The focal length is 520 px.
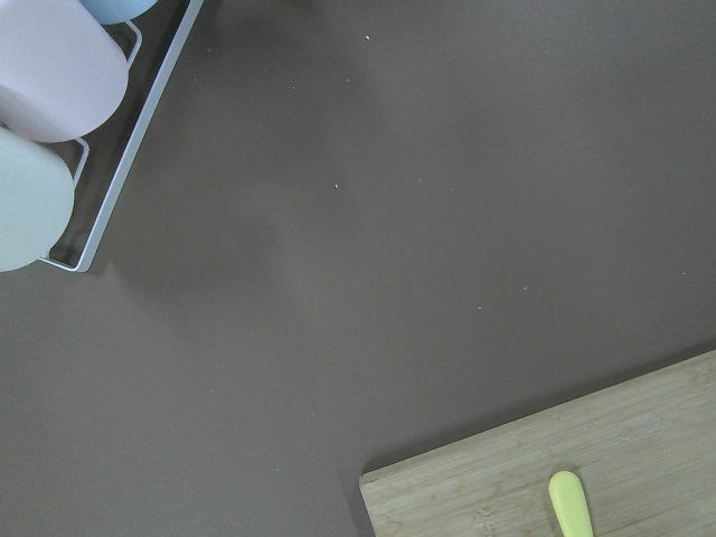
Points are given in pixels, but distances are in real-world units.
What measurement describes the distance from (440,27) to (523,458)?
30.6 centimetres

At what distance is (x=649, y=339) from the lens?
36.8 cm

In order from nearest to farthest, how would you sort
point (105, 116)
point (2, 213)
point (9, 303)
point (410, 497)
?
point (2, 213)
point (105, 116)
point (410, 497)
point (9, 303)

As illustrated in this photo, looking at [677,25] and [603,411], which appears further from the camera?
[677,25]

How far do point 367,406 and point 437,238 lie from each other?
0.129 m

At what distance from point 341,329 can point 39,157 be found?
0.209 metres

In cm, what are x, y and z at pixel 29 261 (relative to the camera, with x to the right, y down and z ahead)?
(-17.6, -0.5, 27.8)

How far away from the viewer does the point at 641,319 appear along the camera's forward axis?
369mm

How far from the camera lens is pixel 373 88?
1.223 ft

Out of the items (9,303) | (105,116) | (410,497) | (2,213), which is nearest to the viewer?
(2,213)

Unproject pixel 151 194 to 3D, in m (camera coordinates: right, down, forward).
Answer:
(-0.147, -0.055, 0.370)

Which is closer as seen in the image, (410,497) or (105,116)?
(105,116)

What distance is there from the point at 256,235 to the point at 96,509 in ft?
0.727

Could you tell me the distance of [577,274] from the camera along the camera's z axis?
0.370 meters

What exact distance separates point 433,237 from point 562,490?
0.614 feet

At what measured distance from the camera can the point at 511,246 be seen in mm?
370

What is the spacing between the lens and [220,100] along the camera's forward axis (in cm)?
37.2

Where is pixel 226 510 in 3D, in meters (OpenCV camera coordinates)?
(-0.092, 0.167, 0.362)

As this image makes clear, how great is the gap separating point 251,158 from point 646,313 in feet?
0.992

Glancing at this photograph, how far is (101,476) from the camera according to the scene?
14.27 inches

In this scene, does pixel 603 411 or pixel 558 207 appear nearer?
pixel 603 411

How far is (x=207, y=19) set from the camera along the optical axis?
1.223 feet

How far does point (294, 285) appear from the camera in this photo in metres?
0.368
